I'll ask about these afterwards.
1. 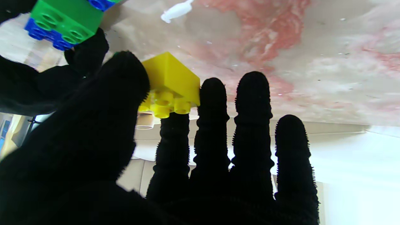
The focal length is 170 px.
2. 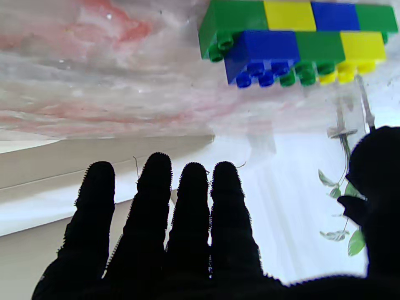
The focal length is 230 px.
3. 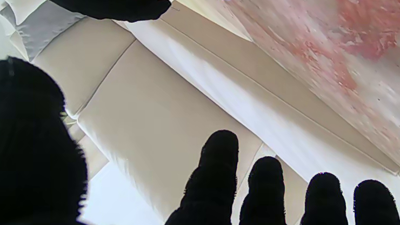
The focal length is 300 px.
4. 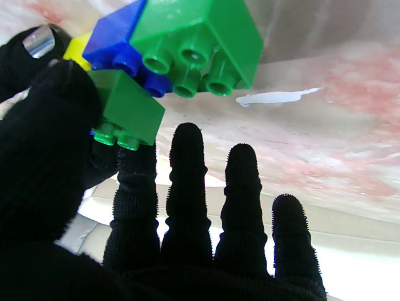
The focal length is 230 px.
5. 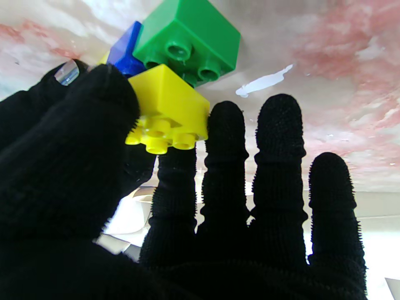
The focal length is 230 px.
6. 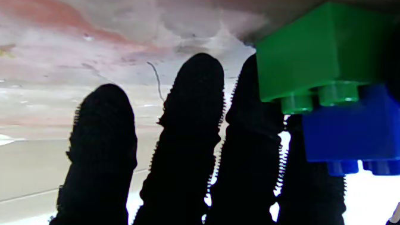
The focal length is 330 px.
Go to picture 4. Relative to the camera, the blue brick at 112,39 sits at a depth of 8.1 centimeters.
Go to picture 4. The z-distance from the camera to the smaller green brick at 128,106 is 9.3 centimeters.
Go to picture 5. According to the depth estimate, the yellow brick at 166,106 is 9.4 centimeters from the camera.
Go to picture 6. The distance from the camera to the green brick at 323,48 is 7.6 centimeters.
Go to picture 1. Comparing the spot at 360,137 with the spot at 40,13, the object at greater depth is the spot at 360,137.
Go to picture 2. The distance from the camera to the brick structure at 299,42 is 13.6 centimeters.
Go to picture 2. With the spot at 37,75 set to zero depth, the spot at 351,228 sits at 66.1 centimeters.
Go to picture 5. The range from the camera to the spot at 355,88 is 12.9 centimeters.
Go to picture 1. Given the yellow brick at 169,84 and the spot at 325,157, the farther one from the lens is the spot at 325,157.
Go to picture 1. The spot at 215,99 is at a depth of 12.1 centimeters.
